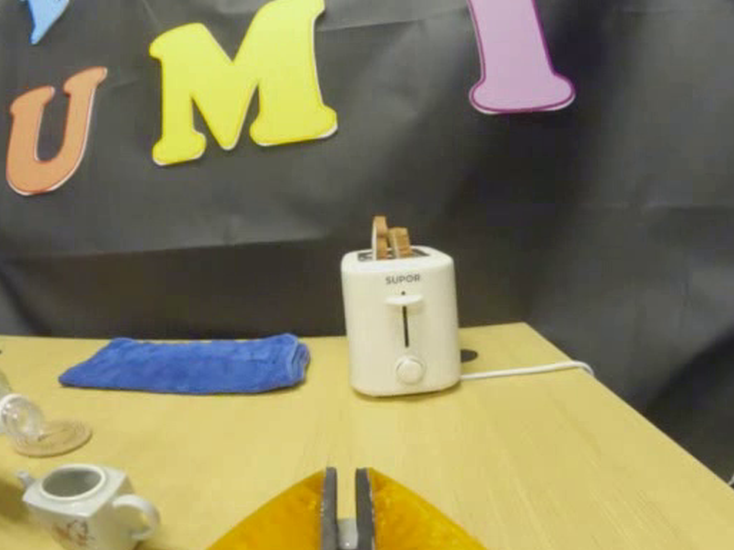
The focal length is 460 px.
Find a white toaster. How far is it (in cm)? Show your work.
Position in the image: (397, 287)
Opposite edges: (345, 325), (457, 316)
Span in pixels = √((457 − 345)² + (325 − 316)²) = 112 px
Real span ≈ 12.5 cm
Depth = focal length × real span ÷ span in pixels = 460 × 12.5 ÷ 112 = 51.3 cm
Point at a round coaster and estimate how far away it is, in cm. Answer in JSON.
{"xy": [66, 434], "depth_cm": 38.5}
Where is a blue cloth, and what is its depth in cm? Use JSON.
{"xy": [212, 365], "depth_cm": 59.5}
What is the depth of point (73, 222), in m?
0.810
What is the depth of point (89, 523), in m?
0.182
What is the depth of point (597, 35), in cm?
55.1
